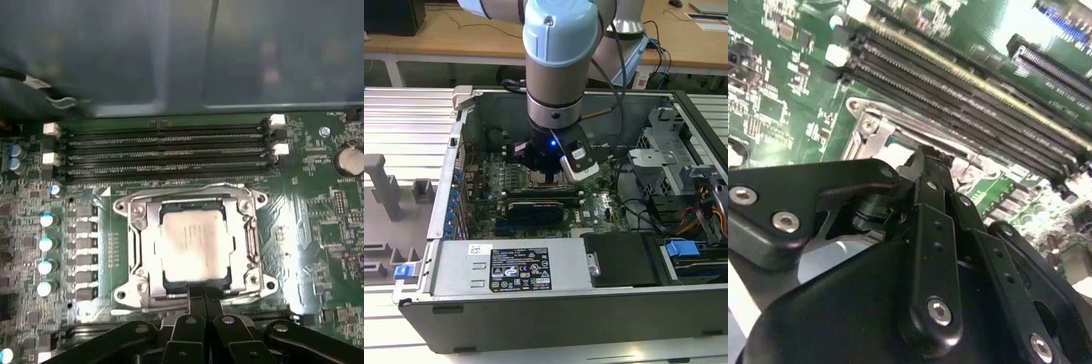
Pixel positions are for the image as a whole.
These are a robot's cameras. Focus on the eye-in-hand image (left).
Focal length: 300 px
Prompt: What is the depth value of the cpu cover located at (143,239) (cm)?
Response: approx. 19.0 cm

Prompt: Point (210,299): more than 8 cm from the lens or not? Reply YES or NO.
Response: YES

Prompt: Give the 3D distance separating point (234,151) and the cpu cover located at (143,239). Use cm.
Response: approx. 8.5 cm

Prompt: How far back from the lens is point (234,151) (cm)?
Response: approx. 20.8 cm

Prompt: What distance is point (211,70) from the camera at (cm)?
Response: approx. 16.8 cm

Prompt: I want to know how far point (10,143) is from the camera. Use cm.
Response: approx. 20.7 cm

